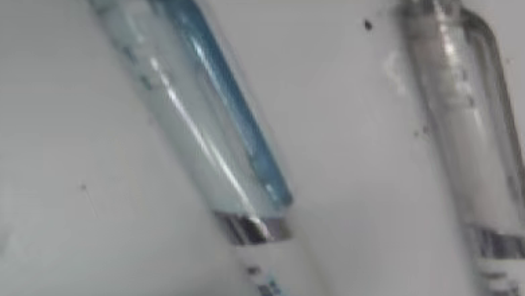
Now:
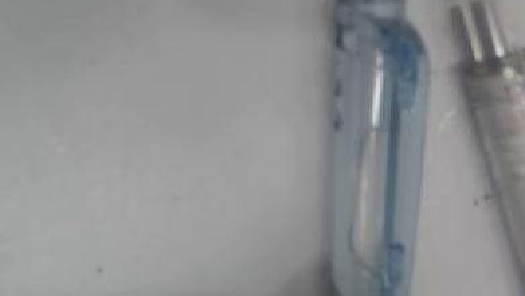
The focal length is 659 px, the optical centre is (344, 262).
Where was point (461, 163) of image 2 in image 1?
[401, 97]
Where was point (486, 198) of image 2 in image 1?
[425, 130]
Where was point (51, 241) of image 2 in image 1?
[38, 158]
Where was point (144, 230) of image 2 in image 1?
[120, 151]
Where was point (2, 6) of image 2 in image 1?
out of view
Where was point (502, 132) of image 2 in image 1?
[435, 67]
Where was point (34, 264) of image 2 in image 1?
[22, 179]
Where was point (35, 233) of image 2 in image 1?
[23, 151]
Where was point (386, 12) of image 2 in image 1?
out of view
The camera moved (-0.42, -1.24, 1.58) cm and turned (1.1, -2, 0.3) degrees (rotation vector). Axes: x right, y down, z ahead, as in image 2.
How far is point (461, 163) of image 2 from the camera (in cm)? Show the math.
Match in image 1: (401, 97)
Lens distortion: small
Corrected for the turn = (401, 97) rotated by (-1.1, 2, -0.3) degrees = (423, 109)
Parallax in y = 109 - 163 = -54 px
Pixels from centre = 109 - 262 = -153 px
Depth = (focal length · move down - pixels from centre · move ahead) / parallax = (659 · (-1.24) - (-153) · 1.58) / (-54) = (-817.16 - (-241.74)) / (-54) = -575.42 / (-54) = 10.7 cm
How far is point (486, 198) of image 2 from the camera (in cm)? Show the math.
Match in image 1: (425, 130)
Lens distortion: small
Corrected for the turn = (425, 130) rotated by (-1.1, 2, -0.3) degrees = (447, 142)
Parallax in y = 142 - 198 = -56 px
Pixels from centre = 142 - 262 = -120 px
Depth = (focal length · move down - pixels from centre · move ahead) / parallax = (659 · (-1.24) - (-120) · 1.58) / (-56) = (-817.16 - (-189.6)) / (-56) = -627.56 / (-56) = 11.2 cm
